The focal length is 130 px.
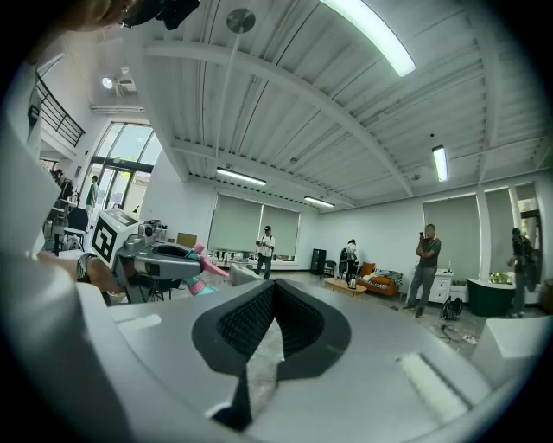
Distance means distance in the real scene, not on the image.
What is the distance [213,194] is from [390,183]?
17.572 ft

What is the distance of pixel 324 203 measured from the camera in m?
3.85

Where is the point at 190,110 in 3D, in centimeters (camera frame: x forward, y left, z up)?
(145.6, 133.2, 165.9)

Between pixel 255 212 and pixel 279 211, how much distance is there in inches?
40.36

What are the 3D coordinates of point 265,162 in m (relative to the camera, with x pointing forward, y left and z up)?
(2.807, 0.252, 1.250)

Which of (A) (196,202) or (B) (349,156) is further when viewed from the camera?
(A) (196,202)

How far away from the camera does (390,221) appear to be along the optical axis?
3263 millimetres

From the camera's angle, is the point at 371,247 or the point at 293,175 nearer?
the point at 293,175

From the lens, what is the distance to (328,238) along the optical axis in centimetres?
532.5

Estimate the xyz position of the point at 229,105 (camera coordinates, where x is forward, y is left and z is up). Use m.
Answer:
(1.432, 0.659, 1.553)

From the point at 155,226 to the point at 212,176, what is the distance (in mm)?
2337

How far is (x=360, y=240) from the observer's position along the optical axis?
4049 millimetres

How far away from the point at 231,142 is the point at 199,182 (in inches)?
101.56

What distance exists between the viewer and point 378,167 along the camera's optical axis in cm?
222.8

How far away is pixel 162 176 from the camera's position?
11.242 ft

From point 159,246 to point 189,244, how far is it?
428.9 centimetres

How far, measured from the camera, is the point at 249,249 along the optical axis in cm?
477.8

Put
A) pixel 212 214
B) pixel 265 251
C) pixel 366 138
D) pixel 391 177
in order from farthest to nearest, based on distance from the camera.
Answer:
1. pixel 212 214
2. pixel 265 251
3. pixel 391 177
4. pixel 366 138

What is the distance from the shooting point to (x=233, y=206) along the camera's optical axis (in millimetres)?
4645

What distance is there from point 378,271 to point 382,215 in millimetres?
1760

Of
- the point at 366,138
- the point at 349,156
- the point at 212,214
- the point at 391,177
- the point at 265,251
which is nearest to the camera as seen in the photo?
the point at 366,138

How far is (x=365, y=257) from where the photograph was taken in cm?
375.3

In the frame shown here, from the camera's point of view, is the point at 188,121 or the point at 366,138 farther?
the point at 188,121
